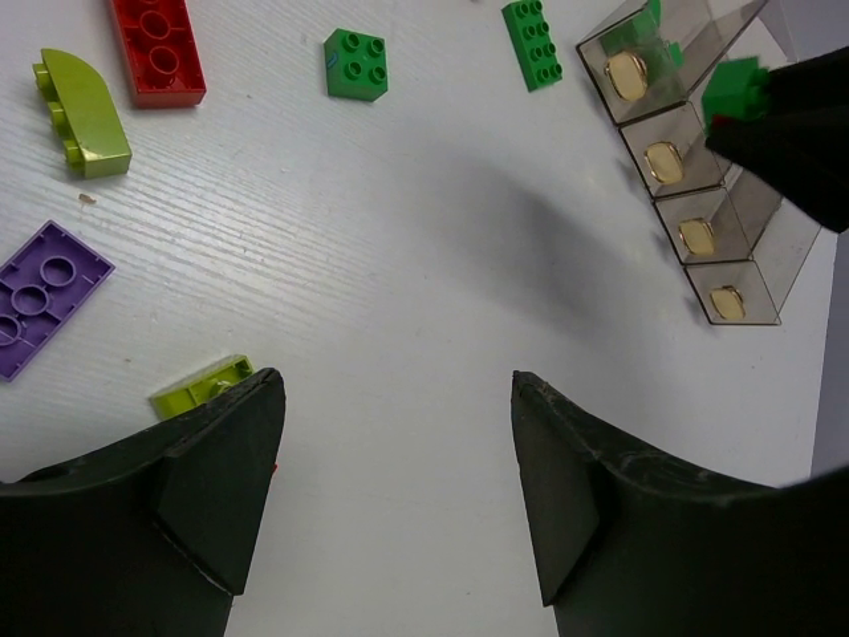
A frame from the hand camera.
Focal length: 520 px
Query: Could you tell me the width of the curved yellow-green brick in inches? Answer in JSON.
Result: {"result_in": 1.0}
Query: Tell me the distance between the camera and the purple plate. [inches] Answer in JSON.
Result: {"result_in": 8.8}
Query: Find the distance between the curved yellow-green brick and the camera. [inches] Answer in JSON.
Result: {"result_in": 8.6}
